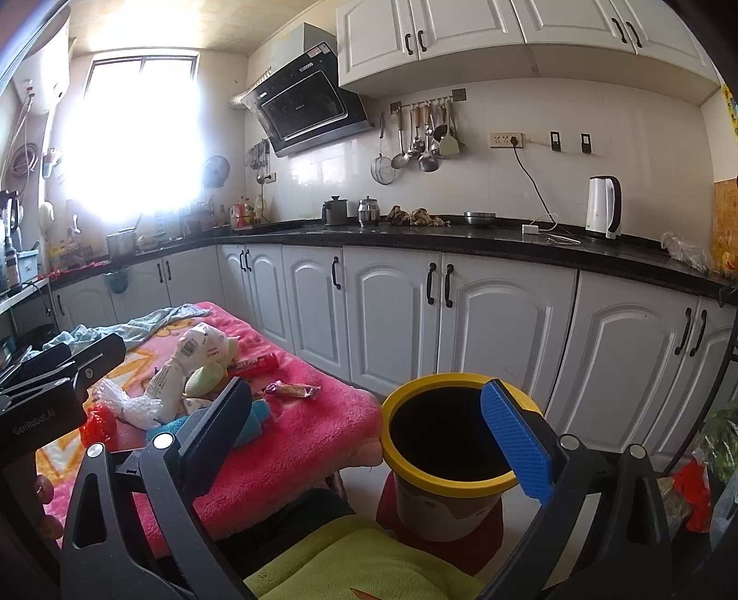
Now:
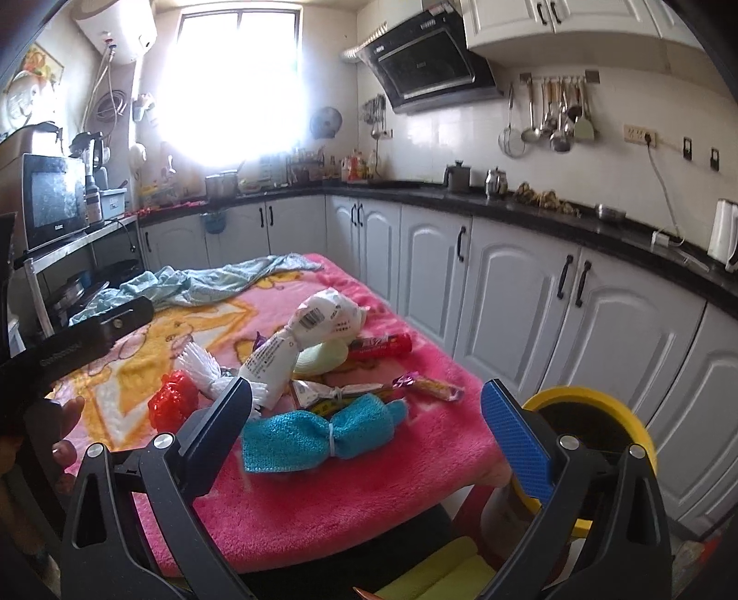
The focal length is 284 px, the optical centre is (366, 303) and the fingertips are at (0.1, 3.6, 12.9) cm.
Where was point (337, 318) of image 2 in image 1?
[208, 344]
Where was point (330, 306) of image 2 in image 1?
[201, 335]
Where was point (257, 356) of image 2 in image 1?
[153, 382]
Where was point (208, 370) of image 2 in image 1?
[119, 397]
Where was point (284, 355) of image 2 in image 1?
[173, 378]
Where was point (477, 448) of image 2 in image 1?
[332, 430]
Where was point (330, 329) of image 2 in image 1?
[204, 354]
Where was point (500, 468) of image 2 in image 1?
[366, 447]
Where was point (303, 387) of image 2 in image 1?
[190, 402]
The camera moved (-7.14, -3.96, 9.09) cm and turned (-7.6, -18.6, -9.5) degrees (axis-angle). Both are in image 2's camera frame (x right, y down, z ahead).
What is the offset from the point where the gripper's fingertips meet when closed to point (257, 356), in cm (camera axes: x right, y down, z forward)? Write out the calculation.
Match in image 1: (153, 382)
Lens distortion: too large to triangulate
Depth ~ 30.9 cm
Right of the camera ~ -12.7 cm
Down from the camera ~ 6.2 cm
Offset = (right, down, depth) - fingertips = (-12.7, 6.2, 30.9) - (0.1, 3.6, 12.9) = (-12.8, 2.6, 18.0) cm
Would the fingertips close on that exact spot? no
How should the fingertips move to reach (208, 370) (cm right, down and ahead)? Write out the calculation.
Match in image 1: (119, 397)
Lens distortion: too large to triangulate
Depth ~ 28.9 cm
Right of the camera ~ -18.6 cm
Down from the camera ~ 7.8 cm
Offset = (right, down, depth) - fingertips = (-18.6, 7.8, 28.9) - (0.1, 3.6, 12.9) = (-18.7, 4.2, 16.0) cm
Would the fingertips close on that exact spot? no
